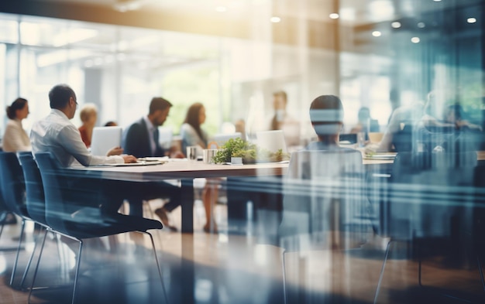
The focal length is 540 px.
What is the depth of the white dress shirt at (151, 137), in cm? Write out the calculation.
Endpoints: (145, 116), (154, 154)
Physical span ~ 28.8 cm
Span in the image = sqrt((154 - 145)**2 + (154 - 116)**2) = 39 px
Distance = focal length * physical span / span in the image = 540 * 28.8 / 39 = 398.8 cm
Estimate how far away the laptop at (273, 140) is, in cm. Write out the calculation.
Endpoints: (256, 141), (285, 141)
Physical span ~ 16.8 cm
Span in the image = 285 - 256 = 29 px
Distance = focal length * physical span / span in the image = 540 * 16.8 / 29 = 312.8 cm
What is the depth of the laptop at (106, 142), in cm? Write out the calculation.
Endpoints: (91, 141), (121, 141)
Physical span ~ 19.7 cm
Span in the image = 121 - 91 = 30 px
Distance = focal length * physical span / span in the image = 540 * 19.7 / 30 = 354.6 cm
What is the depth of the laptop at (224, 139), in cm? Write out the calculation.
Endpoints: (208, 147), (241, 133)
Physical span ~ 23.8 cm
Span in the image = sqrt((241 - 208)**2 + (147 - 133)**2) = 36 px
Distance = focal length * physical span / span in the image = 540 * 23.8 / 36 = 357.0 cm
